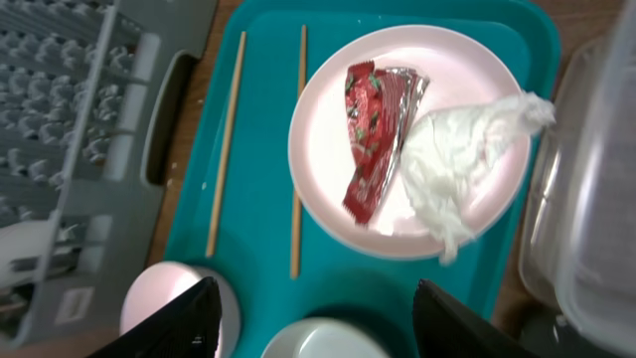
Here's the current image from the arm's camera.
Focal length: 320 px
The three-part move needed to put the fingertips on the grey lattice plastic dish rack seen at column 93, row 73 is 0.199 meters to the left, 0.038 meters up and 0.224 meters forward.
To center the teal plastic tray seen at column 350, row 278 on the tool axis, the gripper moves 0.029 meters to the right and 0.124 meters down.
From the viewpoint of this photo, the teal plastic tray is 0.279 meters away.
